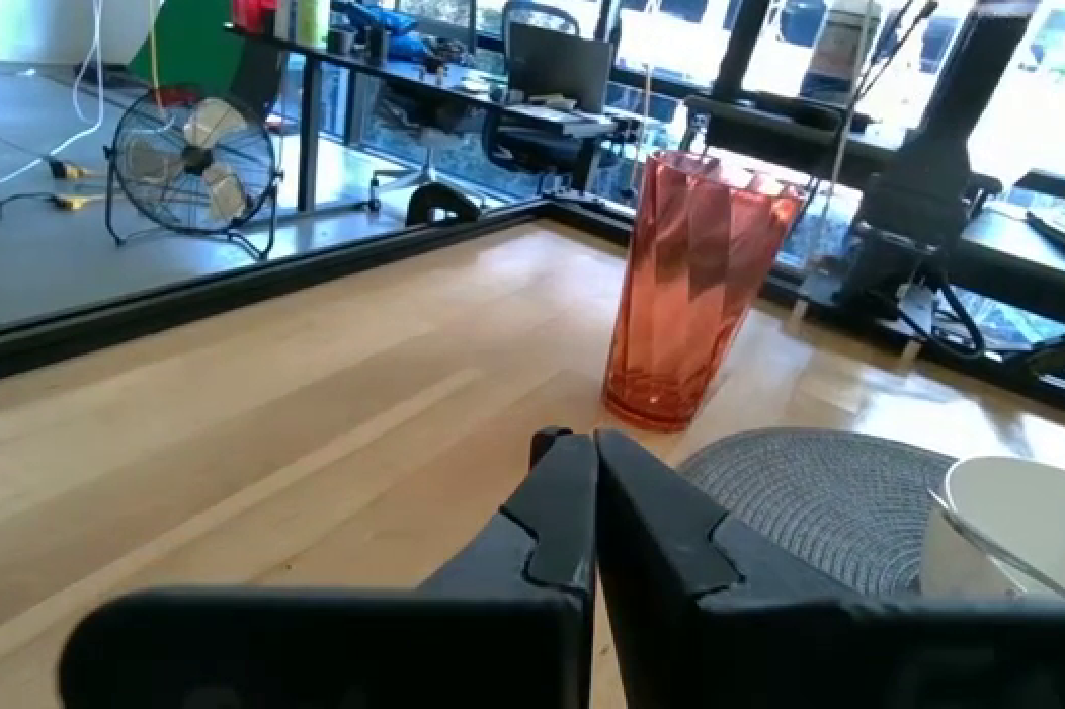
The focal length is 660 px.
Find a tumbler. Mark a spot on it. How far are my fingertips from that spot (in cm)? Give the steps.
Where the fingertips would meet: pixel (575, 466), depth ≈ 11.0 cm
Tumbler: pixel (689, 284), depth ≈ 38.2 cm
Forward = object depth - fingertip depth = 38.2 - 11.0 = 27.2 cm
Right of the fingertips ≈ 9.2 cm
Down from the fingertips ≈ -5.8 cm
Distance = √(forward² + right² + down²) = √(27.2² + 9.2² + (-5.8)²) = 29.3 cm
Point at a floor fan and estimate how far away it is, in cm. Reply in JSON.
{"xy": [193, 163], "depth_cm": 276.7}
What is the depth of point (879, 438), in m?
0.464
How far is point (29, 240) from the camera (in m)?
2.539
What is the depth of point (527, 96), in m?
2.388
